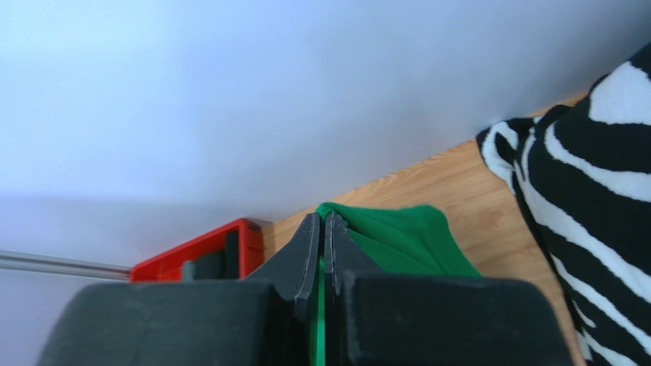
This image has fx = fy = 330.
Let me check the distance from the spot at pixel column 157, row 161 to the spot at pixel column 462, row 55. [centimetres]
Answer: 44.3cm
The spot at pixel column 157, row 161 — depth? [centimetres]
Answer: 49.0cm
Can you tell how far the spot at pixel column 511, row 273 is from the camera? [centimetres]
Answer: 46.2cm
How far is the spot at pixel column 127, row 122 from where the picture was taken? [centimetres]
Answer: 40.8cm
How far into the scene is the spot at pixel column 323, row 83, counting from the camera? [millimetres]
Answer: 399mm
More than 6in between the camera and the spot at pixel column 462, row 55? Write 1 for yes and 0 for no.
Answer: 1
